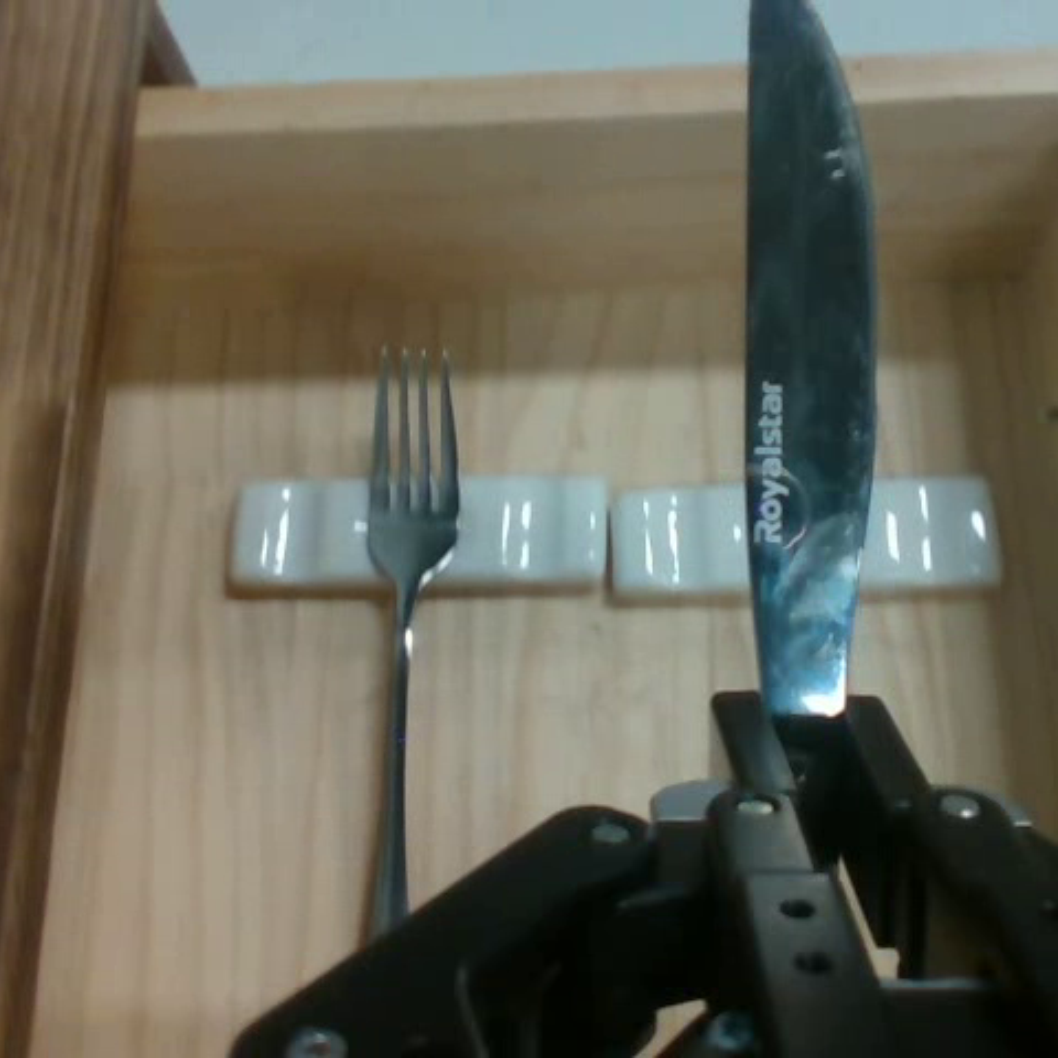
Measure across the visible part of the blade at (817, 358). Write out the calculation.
Actual span ~ 1.6 cm
Edges: (746, 358), (873, 358)
Span in the image = 873 - 746 = 127 px
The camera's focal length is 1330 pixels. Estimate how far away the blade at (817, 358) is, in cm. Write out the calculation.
Distance = focal length * actual span / span in the image = 1330 * 1.6 / 127 = 16.8 cm
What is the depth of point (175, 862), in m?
0.391
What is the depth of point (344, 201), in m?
0.399
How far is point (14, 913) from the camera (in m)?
0.284
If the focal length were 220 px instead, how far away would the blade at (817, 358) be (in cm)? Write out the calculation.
Distance = focal length * actual span / span in the image = 220 * 1.6 / 127 = 2.8 cm
